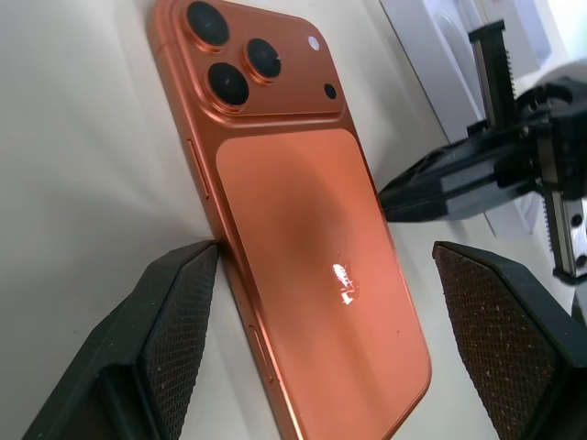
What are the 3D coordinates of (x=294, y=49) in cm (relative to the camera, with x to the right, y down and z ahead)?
(0.0, -6.0, 12.5)

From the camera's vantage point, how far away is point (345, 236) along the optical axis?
0.123 m

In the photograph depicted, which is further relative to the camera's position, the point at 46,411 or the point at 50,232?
the point at 50,232

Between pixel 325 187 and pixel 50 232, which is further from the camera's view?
pixel 325 187

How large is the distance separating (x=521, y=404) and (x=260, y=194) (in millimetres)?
75

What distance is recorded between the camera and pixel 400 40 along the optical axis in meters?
0.212

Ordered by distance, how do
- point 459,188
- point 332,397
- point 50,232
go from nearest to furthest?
point 50,232 → point 332,397 → point 459,188

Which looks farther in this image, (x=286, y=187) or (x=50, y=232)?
(x=286, y=187)

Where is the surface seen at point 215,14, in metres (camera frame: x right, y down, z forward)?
(-0.023, -0.060, 0.103)

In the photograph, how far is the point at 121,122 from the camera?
9.5 centimetres

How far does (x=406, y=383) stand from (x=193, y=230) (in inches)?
3.64

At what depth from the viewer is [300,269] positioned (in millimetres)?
107

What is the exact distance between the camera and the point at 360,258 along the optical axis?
12.6 centimetres

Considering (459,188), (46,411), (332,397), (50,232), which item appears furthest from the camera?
(459,188)

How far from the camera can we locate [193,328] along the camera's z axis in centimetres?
7.9

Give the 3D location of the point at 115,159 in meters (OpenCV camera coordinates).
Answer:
(-0.046, -0.016, 0.092)

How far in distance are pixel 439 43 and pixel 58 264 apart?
0.214m

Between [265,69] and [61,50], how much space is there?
54 millimetres

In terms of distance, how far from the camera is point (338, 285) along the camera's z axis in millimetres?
116

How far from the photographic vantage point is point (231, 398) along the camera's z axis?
0.323 feet

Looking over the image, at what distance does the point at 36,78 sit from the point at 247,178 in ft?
0.181

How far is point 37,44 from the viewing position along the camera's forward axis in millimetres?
85

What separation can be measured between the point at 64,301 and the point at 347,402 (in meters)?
0.082
